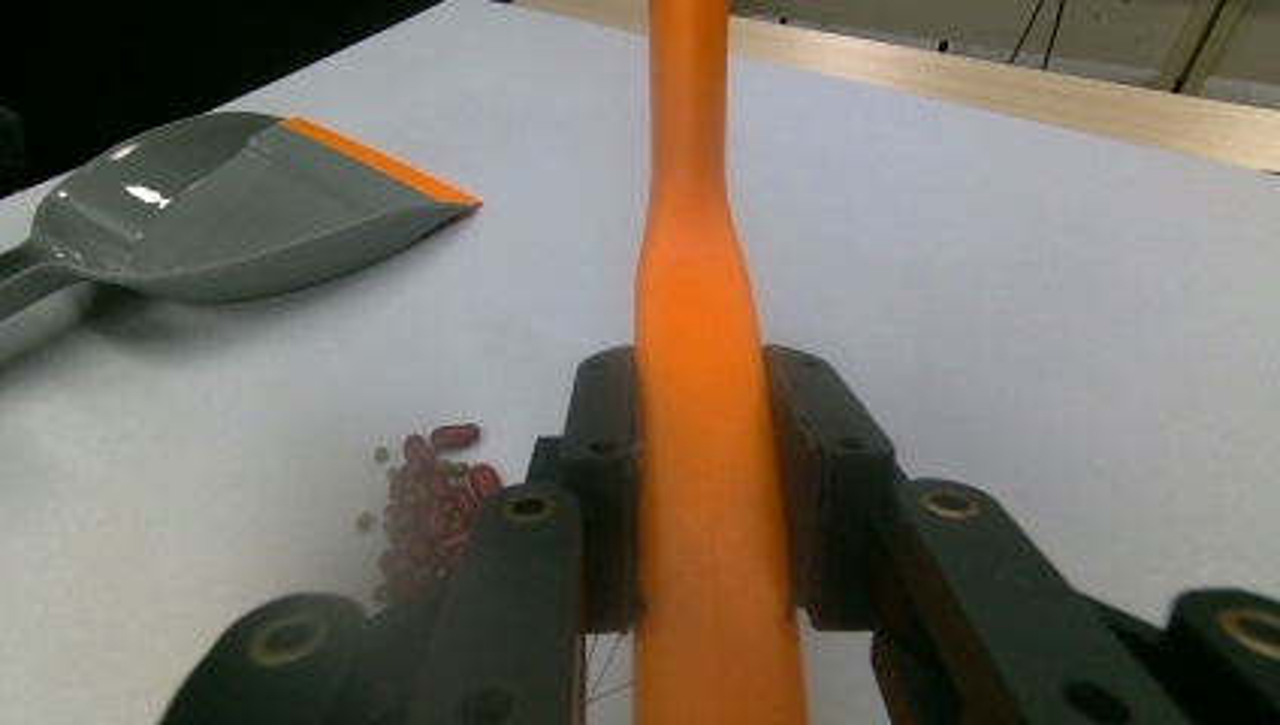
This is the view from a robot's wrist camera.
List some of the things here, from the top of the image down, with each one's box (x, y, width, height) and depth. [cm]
1. gray dustpan: [0, 112, 480, 205]; 33.6 cm
2. red bean: [429, 423, 51, 27]; 21.6 cm
3. red bean: [405, 432, 33, 36]; 21.5 cm
4. red bean: [468, 462, 36, 39]; 20.2 cm
5. red bean: [389, 462, 31, 39]; 20.5 cm
6. red bean: [423, 468, 30, 33]; 20.4 cm
7. red bean: [423, 498, 27, 43]; 19.4 cm
8. red bean: [383, 501, 34, 28]; 19.9 cm
9. red bean: [398, 532, 37, 30]; 19.0 cm
10. red bean: [377, 550, 37, 27]; 18.8 cm
11. red bean: [386, 568, 46, 33]; 18.3 cm

